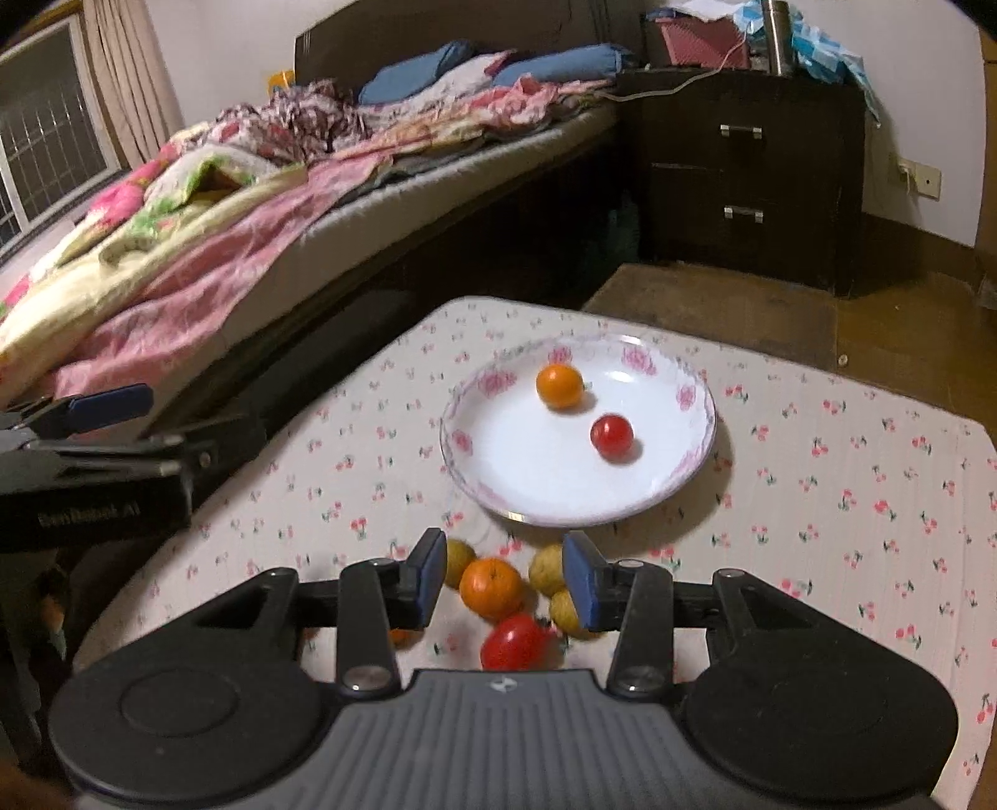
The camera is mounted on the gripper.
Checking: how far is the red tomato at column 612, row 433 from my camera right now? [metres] The camera is 0.293 metres from the red tomato at column 612, row 433.
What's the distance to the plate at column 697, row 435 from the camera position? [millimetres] It's 277 millimetres away.
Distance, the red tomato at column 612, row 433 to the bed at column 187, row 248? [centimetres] Roughly 42.0 centimetres in a straight line.
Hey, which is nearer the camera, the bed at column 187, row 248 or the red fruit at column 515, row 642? The closer one is the red fruit.
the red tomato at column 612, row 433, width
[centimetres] About 2.8 centimetres.
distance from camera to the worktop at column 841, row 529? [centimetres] Maybe 22.6 centimetres.
